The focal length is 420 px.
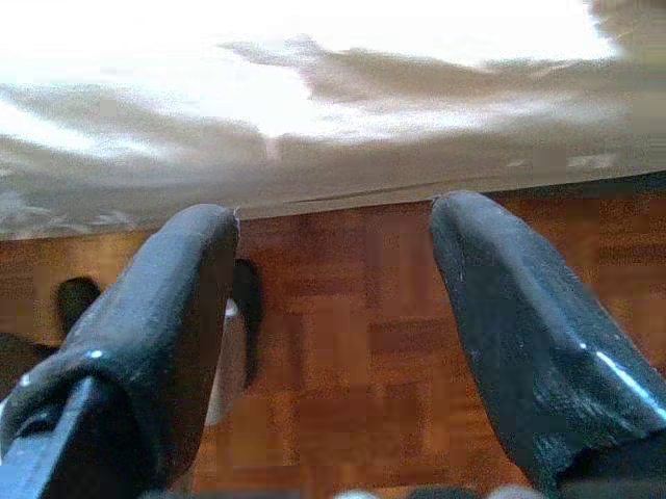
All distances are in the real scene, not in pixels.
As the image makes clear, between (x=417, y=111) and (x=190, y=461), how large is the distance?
8.72 inches

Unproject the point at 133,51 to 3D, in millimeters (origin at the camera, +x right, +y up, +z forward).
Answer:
(-109, 107, 228)

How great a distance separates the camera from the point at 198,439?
72mm

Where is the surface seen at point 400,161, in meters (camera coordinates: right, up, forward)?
(0.043, 0.053, 0.261)

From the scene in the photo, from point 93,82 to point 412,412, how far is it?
0.727m

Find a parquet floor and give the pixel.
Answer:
(364, 353)

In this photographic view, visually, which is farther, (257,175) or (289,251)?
(289,251)

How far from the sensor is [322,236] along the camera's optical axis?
28.76 inches

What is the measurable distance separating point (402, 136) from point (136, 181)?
0.169 meters

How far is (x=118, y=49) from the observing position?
0.227 metres

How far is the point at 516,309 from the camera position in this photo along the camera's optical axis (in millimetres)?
63

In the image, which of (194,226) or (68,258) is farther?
(68,258)

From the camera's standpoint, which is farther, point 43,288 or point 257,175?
point 43,288

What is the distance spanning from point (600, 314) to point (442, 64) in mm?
208

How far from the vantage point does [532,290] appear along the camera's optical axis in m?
0.061

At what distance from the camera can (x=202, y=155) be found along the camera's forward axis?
0.256 metres

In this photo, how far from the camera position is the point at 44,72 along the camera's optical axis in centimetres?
22.8

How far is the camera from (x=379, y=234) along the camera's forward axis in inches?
28.80
